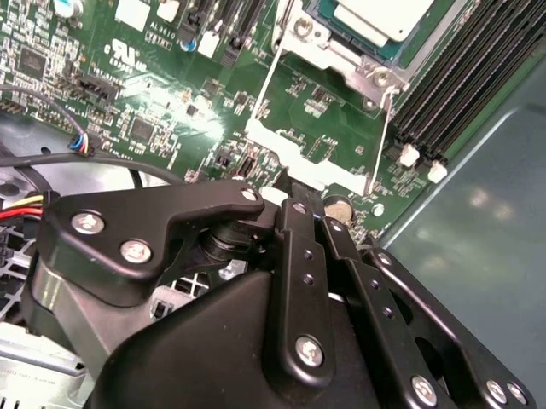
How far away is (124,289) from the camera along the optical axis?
0.067m

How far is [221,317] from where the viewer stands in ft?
0.231

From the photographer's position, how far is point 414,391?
65 mm

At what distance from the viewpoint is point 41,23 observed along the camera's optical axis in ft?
0.510

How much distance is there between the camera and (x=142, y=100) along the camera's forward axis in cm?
17.5

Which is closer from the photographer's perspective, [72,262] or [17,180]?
[72,262]

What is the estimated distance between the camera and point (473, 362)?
90mm

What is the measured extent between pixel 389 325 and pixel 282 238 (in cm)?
3.8

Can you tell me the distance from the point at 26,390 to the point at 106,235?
0.514 ft

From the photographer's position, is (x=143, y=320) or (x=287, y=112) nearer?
(x=143, y=320)

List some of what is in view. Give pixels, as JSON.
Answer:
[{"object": "flipped-open cpu cover", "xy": [311, 158]}]

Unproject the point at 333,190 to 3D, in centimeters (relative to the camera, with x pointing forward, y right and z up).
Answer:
(20.5, 3.8, 0.7)

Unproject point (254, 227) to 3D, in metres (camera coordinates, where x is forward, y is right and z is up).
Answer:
(0.114, -0.006, -0.008)

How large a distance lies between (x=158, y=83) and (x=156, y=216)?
0.112 metres

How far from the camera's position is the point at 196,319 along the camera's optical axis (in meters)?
0.067

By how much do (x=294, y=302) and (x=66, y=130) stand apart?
0.558 ft

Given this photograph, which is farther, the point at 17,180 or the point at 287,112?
the point at 17,180

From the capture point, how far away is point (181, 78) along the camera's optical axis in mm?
170
